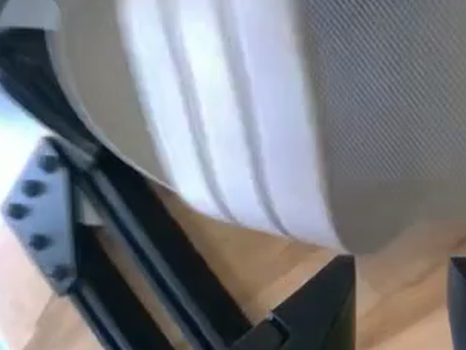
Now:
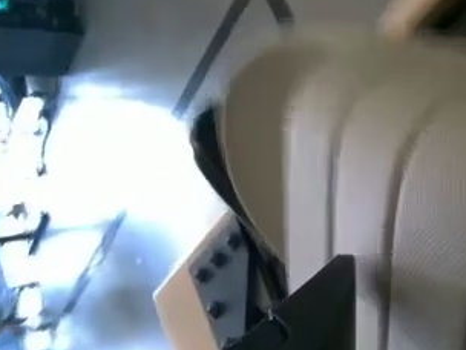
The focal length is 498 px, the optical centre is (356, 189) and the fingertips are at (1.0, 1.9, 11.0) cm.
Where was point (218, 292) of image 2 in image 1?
[37, 224]
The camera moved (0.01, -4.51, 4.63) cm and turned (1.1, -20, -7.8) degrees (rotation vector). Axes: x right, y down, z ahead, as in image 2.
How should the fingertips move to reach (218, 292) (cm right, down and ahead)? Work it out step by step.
Same point in image 1: (37, 224)
Lens distortion: small
Without the rotation = (37, 224) rotated by (-1.1, 20, 7.8) degrees = (242, 201)
Shift in y = 201 - 292 = -91 px
Pixels from centre = 201 - 189 = 12 px
Depth = (focal length * move down - pixels from centre * move ahead) / shift = (498 * (-4.51) - 12 * 4.63) / (-91) = (-2245.98 - 55.56) / (-91) = -2301.54 / (-91) = 25.3 cm
Right of the camera = (x - centre x) * depth / focal length = (218 - 356) * 25.3 / 498 = -7.0 cm
Down from the camera = (y - centre y) * depth / focal length = (292 - 189) * 25.3 / 498 = 5.2 cm
From the fingertips = (right, down, depth) - fingertips = (-7.0, 5.2, 25.3) - (1.0, 1.9, 11.0) = (-8.0, 3.3, 14.3) cm
Between the fingers? no
